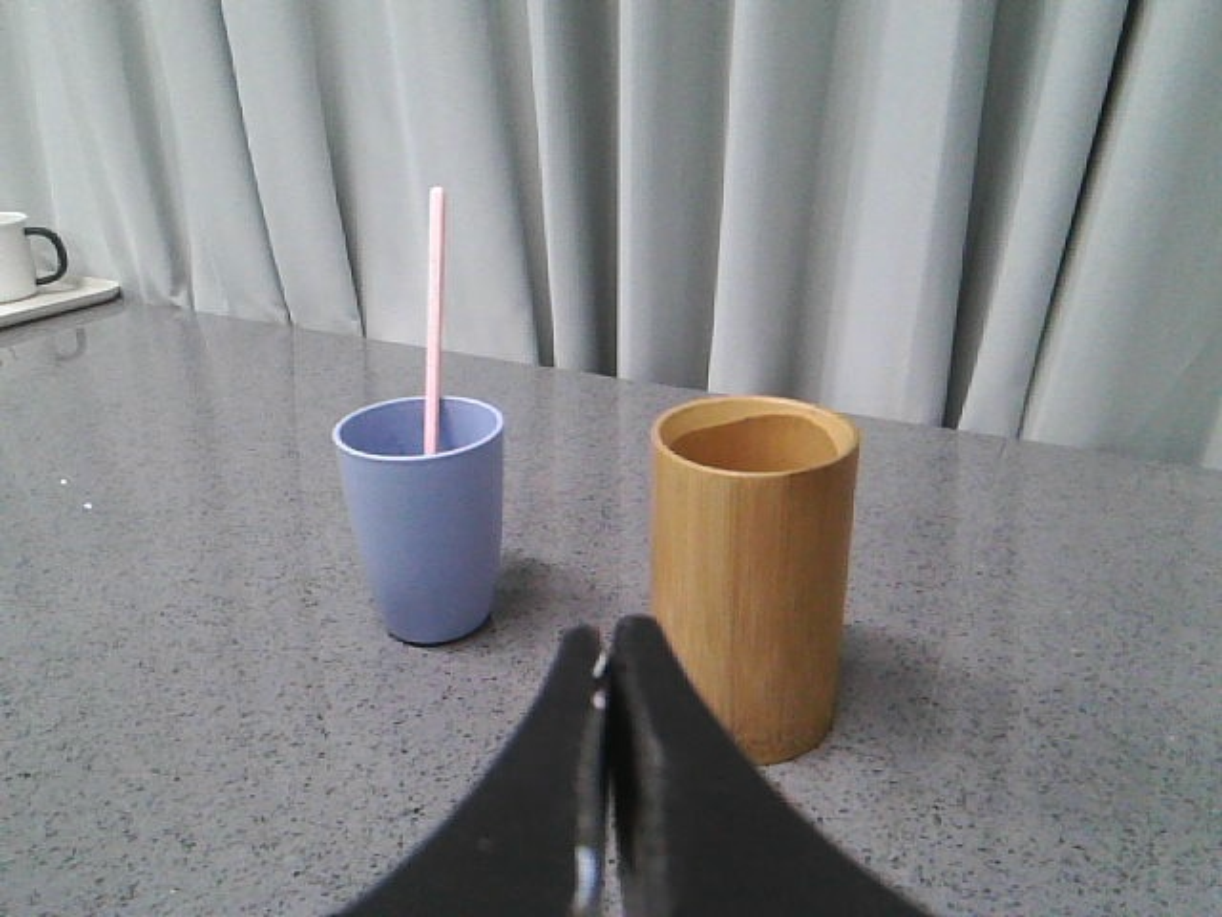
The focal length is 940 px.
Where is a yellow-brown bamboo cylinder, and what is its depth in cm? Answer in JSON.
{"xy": [718, 577], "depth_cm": 34.3}
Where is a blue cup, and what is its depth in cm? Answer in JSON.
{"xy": [422, 511], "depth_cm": 41.3}
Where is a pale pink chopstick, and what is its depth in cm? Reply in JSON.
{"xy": [440, 247], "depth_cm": 46.9}
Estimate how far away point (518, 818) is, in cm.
7.3
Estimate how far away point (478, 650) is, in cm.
45.0
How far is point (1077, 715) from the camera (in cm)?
40.5
